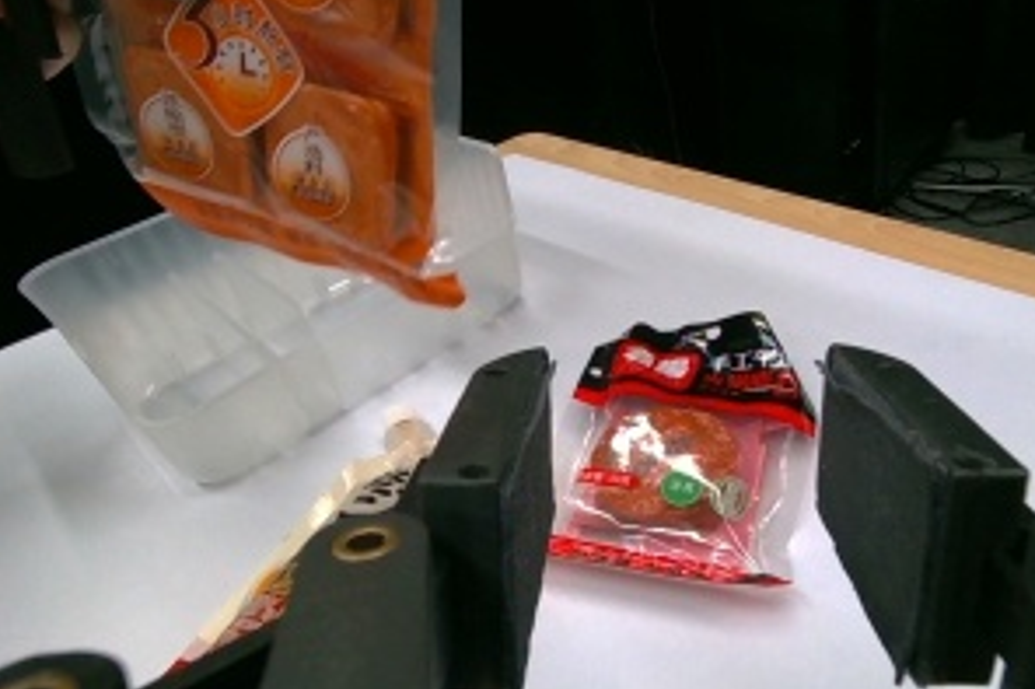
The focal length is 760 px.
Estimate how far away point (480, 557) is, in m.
0.07
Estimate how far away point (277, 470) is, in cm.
37.9
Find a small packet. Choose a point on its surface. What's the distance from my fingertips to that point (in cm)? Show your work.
Where the fingertips would meet: pixel (685, 397), depth ≈ 11.2 cm
Small packet: pixel (680, 508), depth ≈ 29.4 cm
Ahead = object depth - fingertip depth = 29.4 - 11.2 = 18.2 cm
Right of the fingertips ≈ 1.2 cm
Down from the fingertips ≈ 5.4 cm
Total distance = sqrt(ahead^2 + right^2 + down^2) = sqrt(18.2^2 + 1.2^2 + 5.4^2) = 19.0 cm
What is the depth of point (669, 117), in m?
1.68
